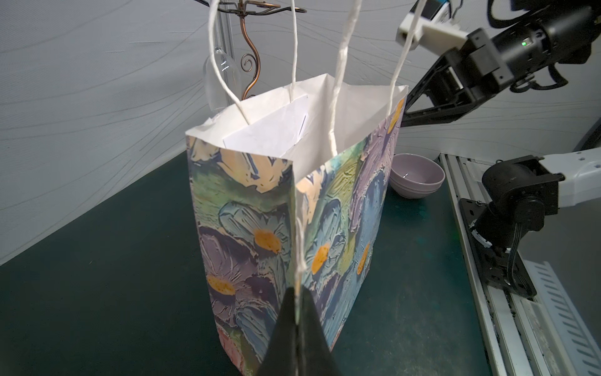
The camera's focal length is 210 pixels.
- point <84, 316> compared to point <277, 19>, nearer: Point <84, 316>.
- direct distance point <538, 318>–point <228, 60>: 23.9in.
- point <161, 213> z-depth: 17.0in.
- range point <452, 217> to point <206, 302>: 19.1in.
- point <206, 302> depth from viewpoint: 12.0in.
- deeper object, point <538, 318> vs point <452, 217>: Point <452, 217>.
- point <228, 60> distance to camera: 14.9in.
